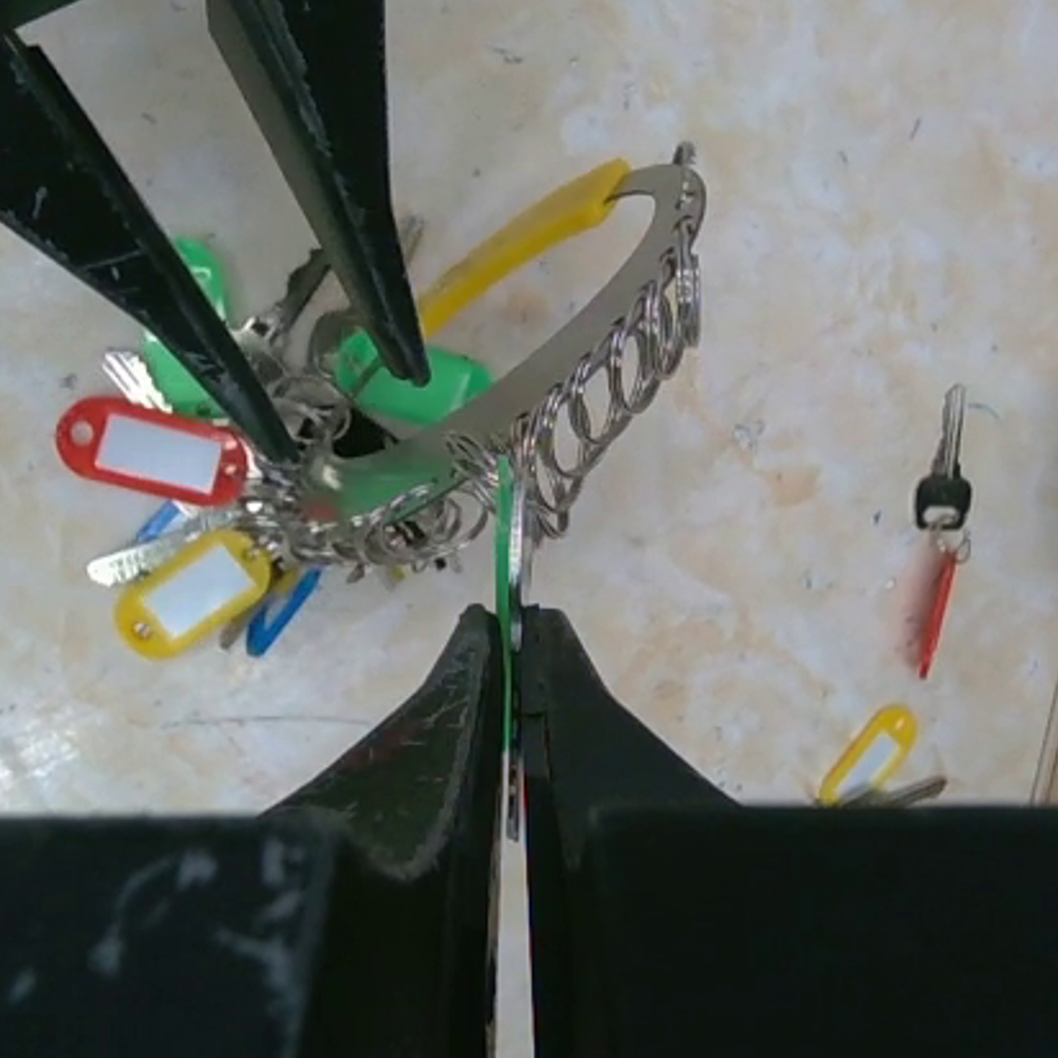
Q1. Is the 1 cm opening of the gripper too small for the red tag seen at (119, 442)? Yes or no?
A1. Yes

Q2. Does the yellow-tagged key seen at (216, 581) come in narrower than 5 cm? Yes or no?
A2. Yes

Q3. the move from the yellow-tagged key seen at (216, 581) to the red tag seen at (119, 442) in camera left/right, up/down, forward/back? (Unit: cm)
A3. left: 2.4; up: 3.7; back: 0.6

